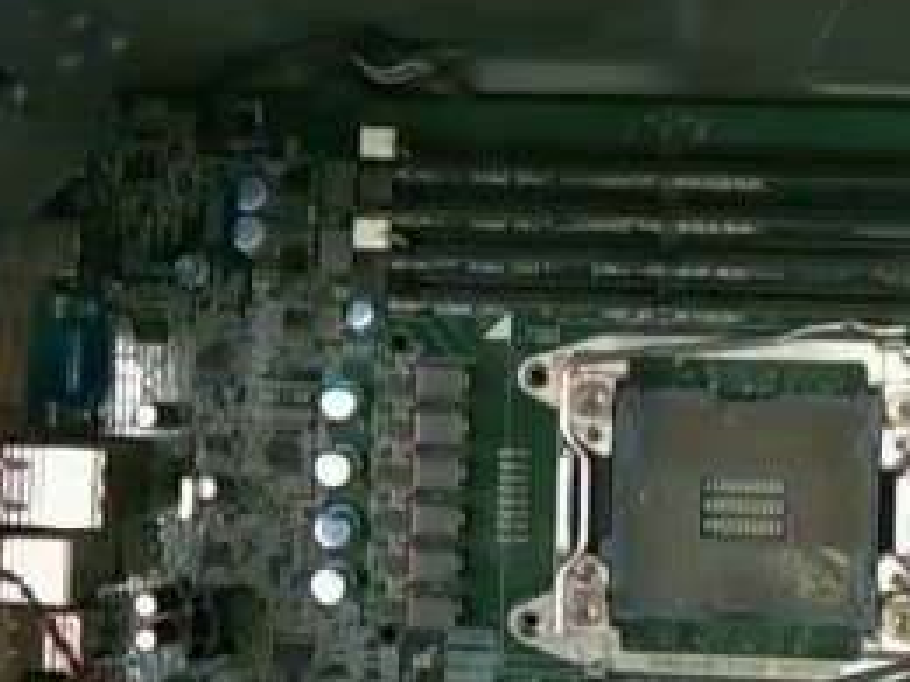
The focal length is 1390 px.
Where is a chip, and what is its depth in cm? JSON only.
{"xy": [747, 498], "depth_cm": 30.8}
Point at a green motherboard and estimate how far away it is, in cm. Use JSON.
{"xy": [348, 299], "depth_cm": 31.5}
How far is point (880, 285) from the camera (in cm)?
30.8
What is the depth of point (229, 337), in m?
0.32
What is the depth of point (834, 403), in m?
0.31
